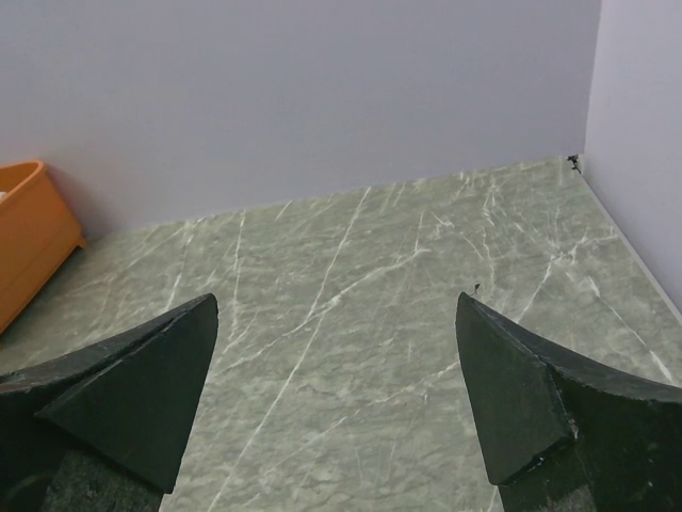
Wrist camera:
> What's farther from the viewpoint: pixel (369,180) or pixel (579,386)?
pixel (369,180)
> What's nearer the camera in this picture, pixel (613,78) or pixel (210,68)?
pixel (613,78)
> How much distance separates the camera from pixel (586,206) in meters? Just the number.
0.582
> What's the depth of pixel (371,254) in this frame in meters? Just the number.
0.609
